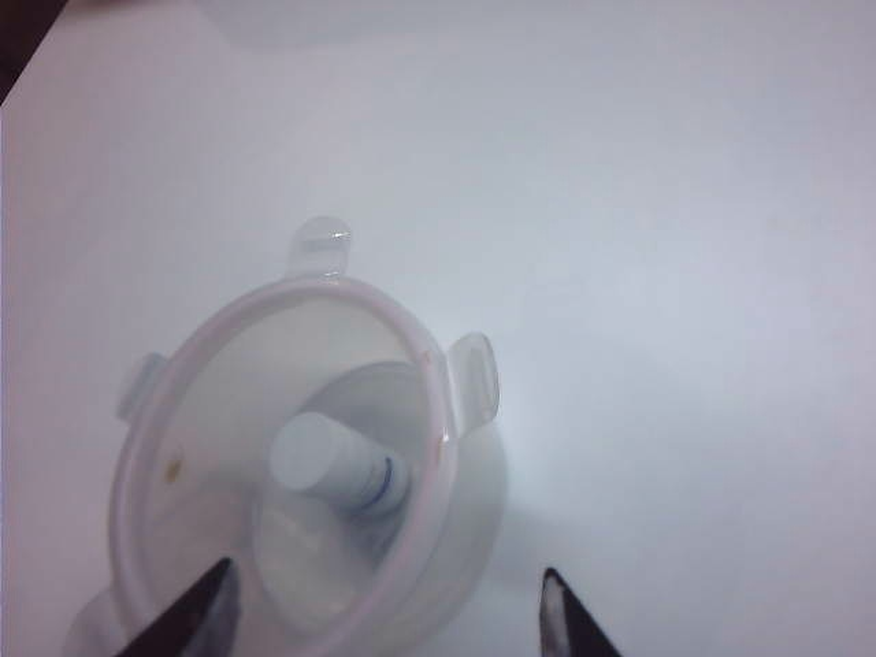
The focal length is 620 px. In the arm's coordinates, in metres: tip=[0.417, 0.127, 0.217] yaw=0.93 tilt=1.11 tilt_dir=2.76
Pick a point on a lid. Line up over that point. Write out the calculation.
Lid: pixel (290, 448)
Going straight down, the gripper lands at: (643, 634)
Gap right in the image ~ -0.121 m
Gap up in the image ~ 0.066 m
Image right, in the arm's axes = (cos(yaw), sin(yaw)) = (cos(0.93), sin(0.93)) = (0.598, 0.802)
Image up, in the arm's axes = (-sin(yaw), cos(yaw)) = (-0.802, 0.598)
Move = gap right * image right + gap up * image up = -0.121 * (0.598, 0.802) + 0.066 * (-0.802, 0.598) = (-0.125, -0.058) m
Target = tip + move = (0.417, 0.127) + (-0.125, -0.058) = (0.292, 0.069) m
Length of the move = sqrt((-0.125)**2 + (-0.058)**2) = 0.138 m
Lined up already (within 0.02 m)? 0.138 >= 0.02, so no
